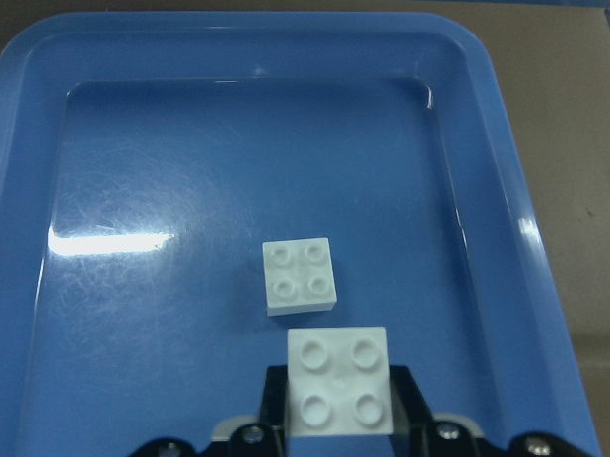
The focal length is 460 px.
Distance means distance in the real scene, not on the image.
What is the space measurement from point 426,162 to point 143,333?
178 mm

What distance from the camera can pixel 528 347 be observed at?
205 millimetres

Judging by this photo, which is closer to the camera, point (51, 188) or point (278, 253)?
point (278, 253)

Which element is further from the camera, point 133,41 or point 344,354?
point 133,41

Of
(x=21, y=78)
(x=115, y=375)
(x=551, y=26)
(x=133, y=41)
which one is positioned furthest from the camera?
(x=551, y=26)

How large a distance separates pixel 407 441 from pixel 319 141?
179mm

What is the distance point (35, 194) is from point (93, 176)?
2.9 cm

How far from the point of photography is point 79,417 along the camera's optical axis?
8.00 inches

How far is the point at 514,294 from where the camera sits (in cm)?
21.5

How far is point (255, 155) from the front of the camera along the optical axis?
26.0cm

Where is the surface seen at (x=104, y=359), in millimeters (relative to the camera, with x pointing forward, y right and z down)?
(213, -93, 61)

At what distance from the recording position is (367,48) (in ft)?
0.893

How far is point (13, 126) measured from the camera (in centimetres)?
22.5

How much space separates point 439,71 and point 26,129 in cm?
23.1

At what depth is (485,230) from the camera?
23.6cm

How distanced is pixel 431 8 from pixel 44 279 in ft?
0.958

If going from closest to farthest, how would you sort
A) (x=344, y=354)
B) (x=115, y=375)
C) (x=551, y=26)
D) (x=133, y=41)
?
(x=344, y=354)
(x=115, y=375)
(x=133, y=41)
(x=551, y=26)

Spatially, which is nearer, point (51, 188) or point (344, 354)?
point (344, 354)

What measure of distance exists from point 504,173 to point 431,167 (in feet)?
0.145

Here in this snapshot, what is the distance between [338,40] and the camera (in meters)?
0.266

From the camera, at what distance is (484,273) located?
23.4 centimetres

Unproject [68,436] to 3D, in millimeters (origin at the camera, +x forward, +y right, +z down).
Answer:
(200, -104, 92)

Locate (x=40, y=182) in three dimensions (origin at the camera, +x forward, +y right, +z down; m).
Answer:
(0.238, -0.138, -0.024)
